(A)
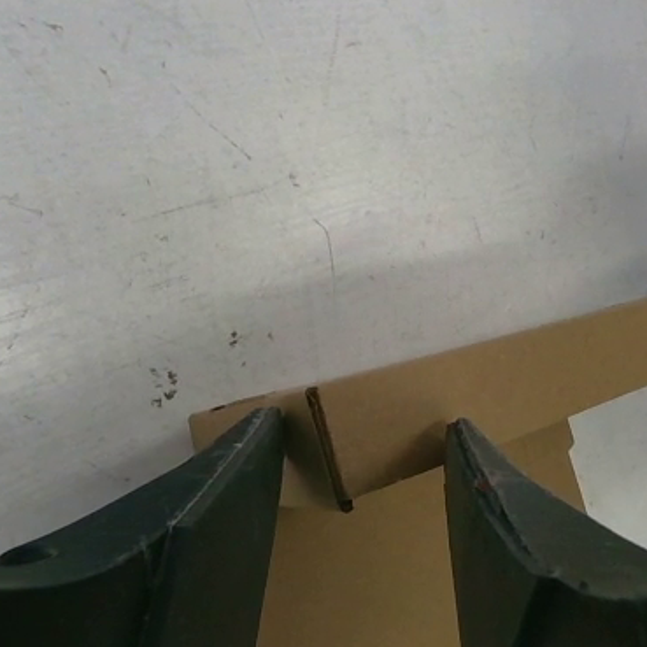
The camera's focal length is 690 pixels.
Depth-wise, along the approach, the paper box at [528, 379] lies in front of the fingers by 2.1 centimeters.
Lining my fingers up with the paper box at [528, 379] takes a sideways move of 4.0 centimeters right.
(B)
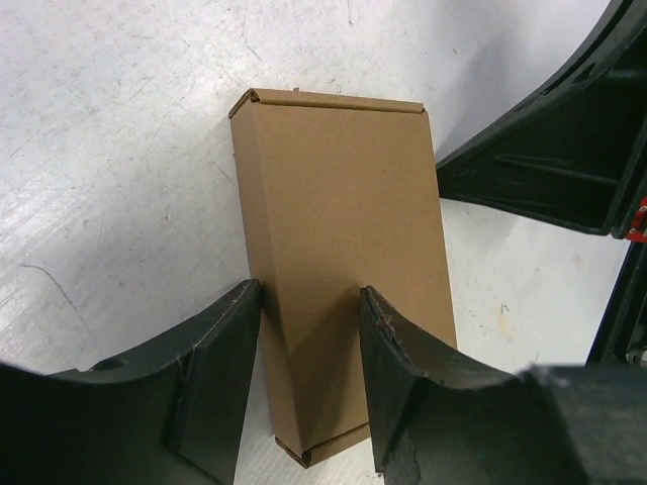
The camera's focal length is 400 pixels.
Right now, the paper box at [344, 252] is 2.0 centimeters from the gripper tips.
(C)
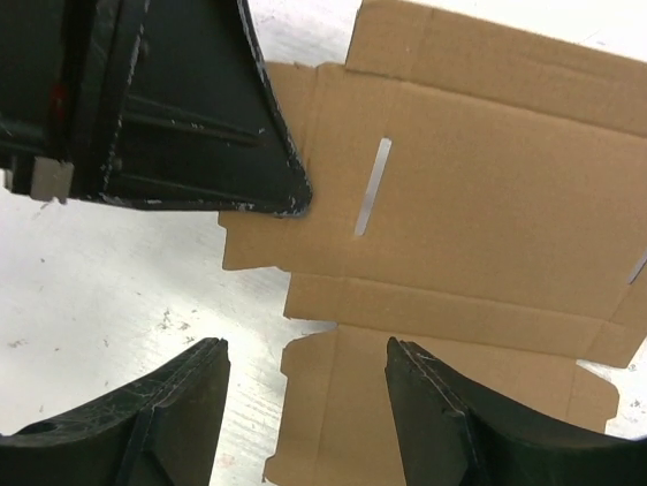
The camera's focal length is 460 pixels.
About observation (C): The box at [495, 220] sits 9.4 centimeters from the gripper's fingertips.
